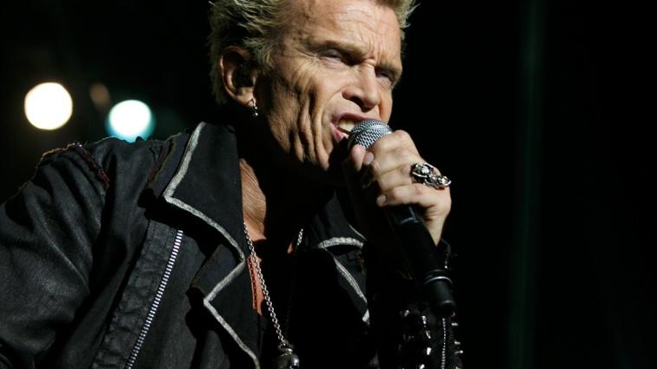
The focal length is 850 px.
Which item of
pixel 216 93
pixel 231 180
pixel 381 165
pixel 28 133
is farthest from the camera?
pixel 28 133

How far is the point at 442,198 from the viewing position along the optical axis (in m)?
1.38

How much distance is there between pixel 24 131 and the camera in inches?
135

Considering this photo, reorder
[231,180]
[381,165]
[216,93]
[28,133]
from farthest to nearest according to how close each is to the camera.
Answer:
[28,133] → [216,93] → [231,180] → [381,165]

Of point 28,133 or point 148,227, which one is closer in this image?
point 148,227

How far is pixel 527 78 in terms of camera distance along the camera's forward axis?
2824 millimetres

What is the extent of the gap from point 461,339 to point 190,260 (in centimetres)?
143

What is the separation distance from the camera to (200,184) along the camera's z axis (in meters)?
1.54

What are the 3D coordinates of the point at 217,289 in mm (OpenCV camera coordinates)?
(-190, 181, 1438)

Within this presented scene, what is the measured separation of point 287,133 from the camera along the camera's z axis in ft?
5.45

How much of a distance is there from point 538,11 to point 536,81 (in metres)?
0.24

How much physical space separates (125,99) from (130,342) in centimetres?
243

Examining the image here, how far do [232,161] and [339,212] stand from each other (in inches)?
12.2

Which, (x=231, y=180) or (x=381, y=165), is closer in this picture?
(x=381, y=165)

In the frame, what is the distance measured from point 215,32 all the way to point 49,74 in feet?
6.05

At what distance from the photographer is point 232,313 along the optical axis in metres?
1.46

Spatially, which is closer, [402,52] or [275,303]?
[275,303]

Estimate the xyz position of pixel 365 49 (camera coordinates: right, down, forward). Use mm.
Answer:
(72, -267, 1691)

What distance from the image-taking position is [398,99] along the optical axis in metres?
2.99

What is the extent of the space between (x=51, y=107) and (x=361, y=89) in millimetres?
2246

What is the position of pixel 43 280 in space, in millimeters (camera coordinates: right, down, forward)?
(-441, 148, 1284)

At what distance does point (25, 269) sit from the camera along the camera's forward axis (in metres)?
1.27

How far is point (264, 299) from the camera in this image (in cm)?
166
